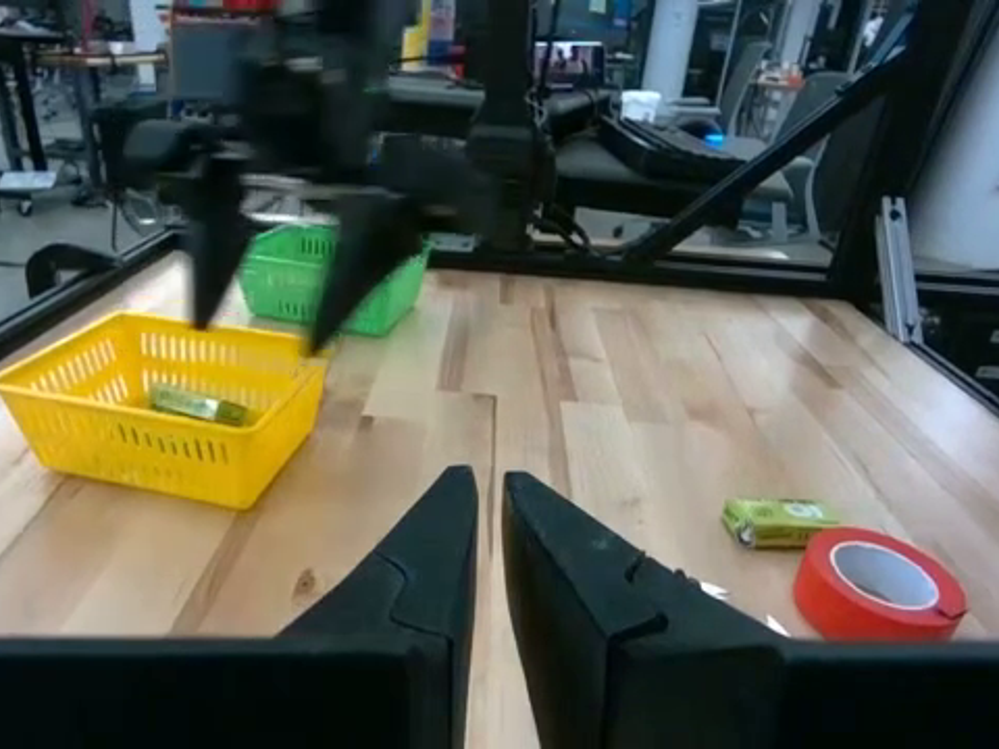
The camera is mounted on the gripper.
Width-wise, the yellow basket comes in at 164 mm.
